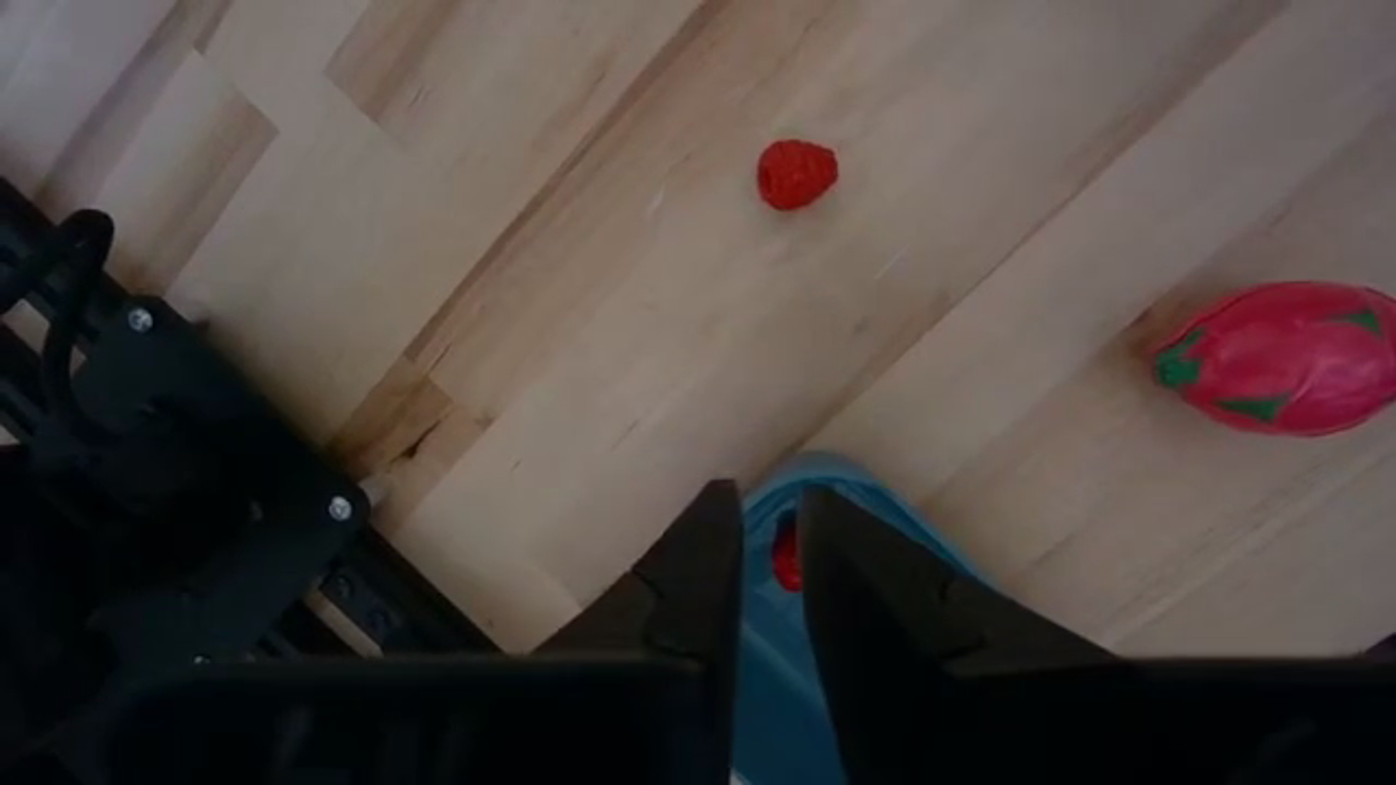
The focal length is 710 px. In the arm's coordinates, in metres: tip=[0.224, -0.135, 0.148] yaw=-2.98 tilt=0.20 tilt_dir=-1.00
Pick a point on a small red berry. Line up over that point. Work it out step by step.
Small red berry: pixel (797, 166)
Spot straight below the gripper: (765, 381)
Gap right in the picture ≈ 0.009 m
Gap up in the picture ≈ 0.075 m
Picture right, in the arm's axes = (cos(yaw), sin(yaw)) = (cos(-2.98), sin(-2.98)) = (-0.987, -0.161)
Picture up, in the arm's axes = (-sin(yaw), cos(yaw)) = (0.161, -0.987)
Move = gap right × picture right + gap up × picture up = 0.009 × (-0.987, -0.161) + 0.075 × (0.161, -0.987) = (0.003, -0.075) m
Target = tip + move = (0.224, -0.135) + (0.003, -0.075) = (0.227, -0.210) m
Length of the move = √(0.003² + (-0.075)²) = 0.075 m
Lined up before moving (within 0.02 m)? 0.075 ≥ 0.02, so no
